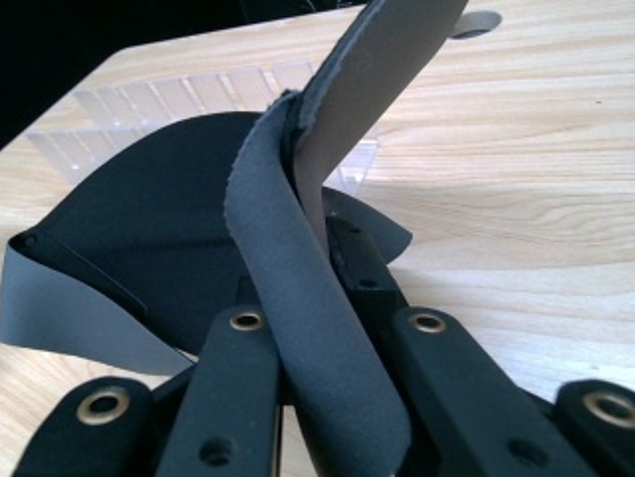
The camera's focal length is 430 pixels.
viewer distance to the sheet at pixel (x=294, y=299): 0.071 m.
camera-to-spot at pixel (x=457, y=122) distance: 0.303 m.
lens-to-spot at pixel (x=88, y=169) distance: 0.365 m.
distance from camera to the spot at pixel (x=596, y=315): 0.194 m.
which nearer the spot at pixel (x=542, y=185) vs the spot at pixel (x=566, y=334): The spot at pixel (x=566, y=334).
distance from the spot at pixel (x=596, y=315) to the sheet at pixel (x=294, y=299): 0.174 m.
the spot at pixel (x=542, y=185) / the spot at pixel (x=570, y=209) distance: 0.021 m.
